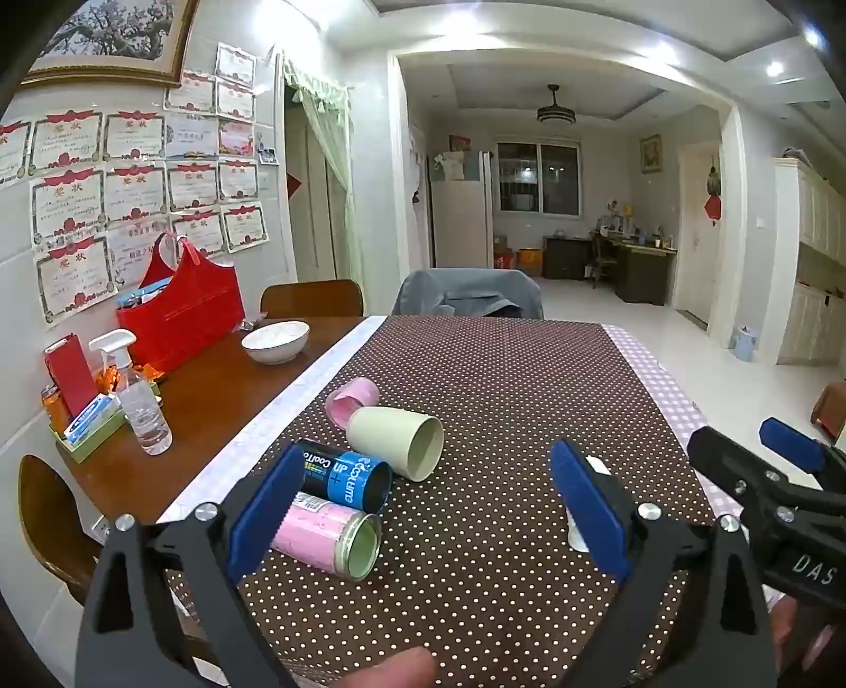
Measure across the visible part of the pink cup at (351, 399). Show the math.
Real size ≈ 8.5 cm
Edge pixels: (329, 417), (373, 382)
Size in pixels = √((373 − 329)² + (417 − 382)²) = 56 px
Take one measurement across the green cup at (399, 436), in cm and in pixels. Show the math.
Real size ≈ 12.1 cm
Edge pixels: (352, 414), (440, 456)
Size in pixels = √((440 − 352)² + (456 − 414)²) = 98 px
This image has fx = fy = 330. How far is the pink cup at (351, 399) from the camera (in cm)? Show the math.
Distance from the camera = focal length × real size / size in pixels = 330 × 8.5 / 56 = 50.1 cm
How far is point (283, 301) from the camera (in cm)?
113.0
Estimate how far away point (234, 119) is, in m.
0.944
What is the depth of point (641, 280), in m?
3.235
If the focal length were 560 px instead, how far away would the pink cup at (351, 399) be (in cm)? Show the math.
Distance from the camera = focal length × real size / size in pixels = 560 × 8.5 / 56 = 85.0 cm
